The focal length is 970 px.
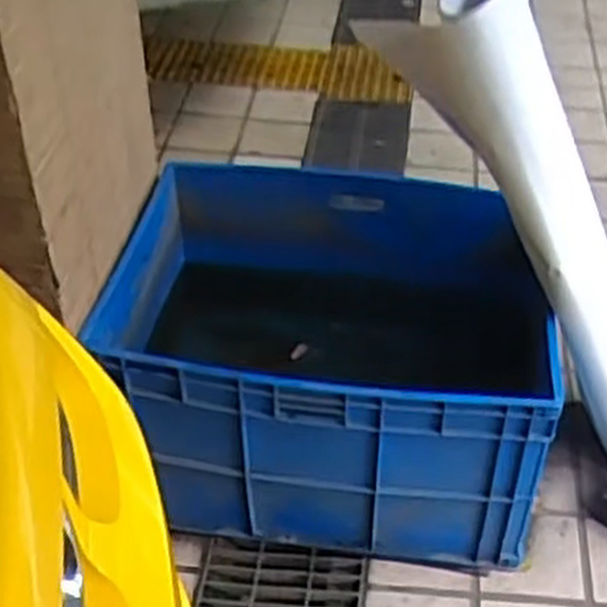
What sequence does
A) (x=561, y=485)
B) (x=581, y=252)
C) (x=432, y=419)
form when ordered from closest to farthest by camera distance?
(x=432, y=419), (x=581, y=252), (x=561, y=485)

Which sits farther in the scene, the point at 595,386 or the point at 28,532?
the point at 595,386

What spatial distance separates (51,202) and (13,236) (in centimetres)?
10.9

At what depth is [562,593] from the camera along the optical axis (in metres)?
1.78

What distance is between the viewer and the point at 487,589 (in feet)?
5.88

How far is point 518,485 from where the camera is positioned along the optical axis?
1.67m

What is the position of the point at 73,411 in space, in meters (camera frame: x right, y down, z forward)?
(-0.220, 0.104, 0.941)

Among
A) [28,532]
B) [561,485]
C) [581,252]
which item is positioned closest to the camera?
[28,532]

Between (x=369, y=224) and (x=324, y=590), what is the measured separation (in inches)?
32.35

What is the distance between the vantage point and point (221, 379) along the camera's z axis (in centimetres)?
160.0

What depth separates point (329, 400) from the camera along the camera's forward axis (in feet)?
5.15

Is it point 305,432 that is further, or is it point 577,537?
point 577,537

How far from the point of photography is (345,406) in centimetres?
156.9

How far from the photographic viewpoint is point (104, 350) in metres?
1.69

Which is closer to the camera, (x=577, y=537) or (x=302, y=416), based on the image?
(x=302, y=416)

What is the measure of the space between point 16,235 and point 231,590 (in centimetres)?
77.8

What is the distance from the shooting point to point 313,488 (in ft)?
5.74

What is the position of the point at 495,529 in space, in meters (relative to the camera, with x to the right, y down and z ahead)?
(0.354, 0.418, 1.745)

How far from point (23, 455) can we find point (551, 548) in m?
1.26

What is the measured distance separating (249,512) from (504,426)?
1.860 ft

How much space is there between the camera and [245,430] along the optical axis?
168.8cm

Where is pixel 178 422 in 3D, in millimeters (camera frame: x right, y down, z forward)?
(-221, 210, 1718)

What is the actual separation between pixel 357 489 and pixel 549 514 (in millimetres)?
449
